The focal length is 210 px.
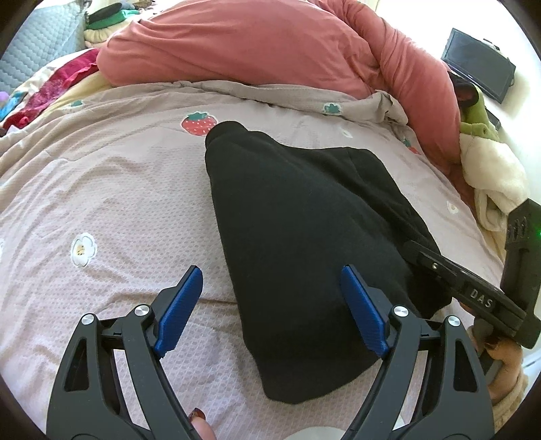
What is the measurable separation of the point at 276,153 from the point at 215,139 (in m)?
0.068

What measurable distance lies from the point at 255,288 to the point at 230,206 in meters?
0.061

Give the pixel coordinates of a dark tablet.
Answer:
[480, 64]

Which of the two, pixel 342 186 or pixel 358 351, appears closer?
pixel 358 351

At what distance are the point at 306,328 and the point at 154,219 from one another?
0.162 m

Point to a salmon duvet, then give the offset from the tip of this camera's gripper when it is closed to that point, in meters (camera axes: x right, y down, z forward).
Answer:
[237,44], offset (-0.062, -0.358, 0.160)

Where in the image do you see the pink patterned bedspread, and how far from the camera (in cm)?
(112, 203), 17.2 cm

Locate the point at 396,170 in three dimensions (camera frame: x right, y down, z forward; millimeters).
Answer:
(233, -84, 327)

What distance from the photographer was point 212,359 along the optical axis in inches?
4.54

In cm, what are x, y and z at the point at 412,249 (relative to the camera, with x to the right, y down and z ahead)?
(12.2, 2.9, 14.7)

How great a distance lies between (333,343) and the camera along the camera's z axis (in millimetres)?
96

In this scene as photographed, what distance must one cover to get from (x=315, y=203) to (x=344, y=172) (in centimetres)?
7.7

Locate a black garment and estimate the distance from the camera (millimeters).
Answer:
(298,237), 128 millimeters

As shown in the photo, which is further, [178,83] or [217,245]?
[178,83]

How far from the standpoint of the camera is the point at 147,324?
62 mm

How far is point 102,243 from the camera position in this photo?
0.145 m

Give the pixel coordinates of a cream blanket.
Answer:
(497, 183)

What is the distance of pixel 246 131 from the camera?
0.676ft

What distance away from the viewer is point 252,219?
0.138 m

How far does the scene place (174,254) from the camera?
0.162m

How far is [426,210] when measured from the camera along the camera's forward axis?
0.904ft

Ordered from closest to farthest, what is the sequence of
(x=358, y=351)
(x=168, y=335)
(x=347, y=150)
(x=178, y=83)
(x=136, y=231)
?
(x=168, y=335) → (x=358, y=351) → (x=136, y=231) → (x=347, y=150) → (x=178, y=83)
